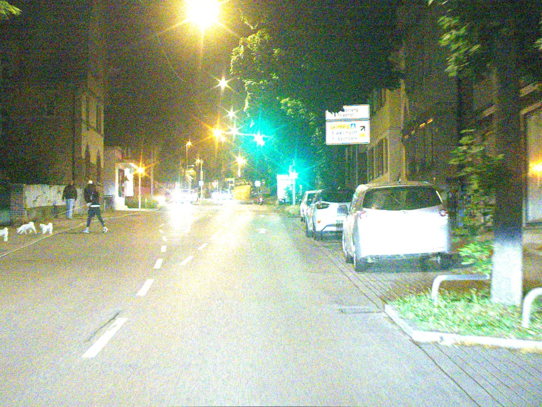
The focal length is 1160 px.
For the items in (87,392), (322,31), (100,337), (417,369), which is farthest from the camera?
(322,31)

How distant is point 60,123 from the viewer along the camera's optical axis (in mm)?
53214

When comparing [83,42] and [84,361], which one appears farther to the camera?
[83,42]

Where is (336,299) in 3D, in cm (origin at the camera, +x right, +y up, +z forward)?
(88, -128, 1560)

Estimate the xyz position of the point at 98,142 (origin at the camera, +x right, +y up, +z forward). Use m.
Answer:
(-9.62, 3.36, 64.58)

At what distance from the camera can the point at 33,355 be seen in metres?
10.5

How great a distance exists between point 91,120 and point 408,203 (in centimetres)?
4389

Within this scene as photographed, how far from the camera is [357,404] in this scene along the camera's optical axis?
27.2ft

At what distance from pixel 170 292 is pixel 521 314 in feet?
20.3

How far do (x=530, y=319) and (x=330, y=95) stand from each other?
88.5ft

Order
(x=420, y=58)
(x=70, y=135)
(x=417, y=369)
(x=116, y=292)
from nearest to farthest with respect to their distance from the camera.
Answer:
1. (x=417, y=369)
2. (x=116, y=292)
3. (x=420, y=58)
4. (x=70, y=135)

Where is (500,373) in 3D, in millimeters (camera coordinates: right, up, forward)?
(1880, -1383, 9530)

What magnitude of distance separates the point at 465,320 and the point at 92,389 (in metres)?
4.61

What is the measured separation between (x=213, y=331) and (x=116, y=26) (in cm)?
5972

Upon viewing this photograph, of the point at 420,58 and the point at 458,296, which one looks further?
the point at 420,58

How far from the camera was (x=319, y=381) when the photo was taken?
9.16m

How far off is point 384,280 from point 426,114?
22203 mm

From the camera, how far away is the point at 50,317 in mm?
13451

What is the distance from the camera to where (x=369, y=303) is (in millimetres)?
15138

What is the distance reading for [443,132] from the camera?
37.1 metres

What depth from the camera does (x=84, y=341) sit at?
11436 millimetres

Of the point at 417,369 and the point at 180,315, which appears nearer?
the point at 417,369

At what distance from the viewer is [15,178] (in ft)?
152
